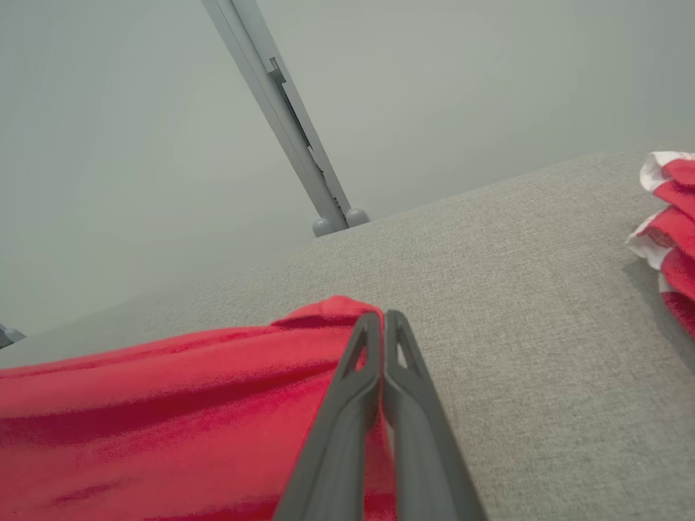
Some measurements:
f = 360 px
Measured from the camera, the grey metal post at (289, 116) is 620mm away.
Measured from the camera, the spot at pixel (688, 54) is 467mm away.
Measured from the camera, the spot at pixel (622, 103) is 517mm away.
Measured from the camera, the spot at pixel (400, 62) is 535mm away.
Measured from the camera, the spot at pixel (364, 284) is 256mm away.
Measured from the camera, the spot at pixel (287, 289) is 290mm away.
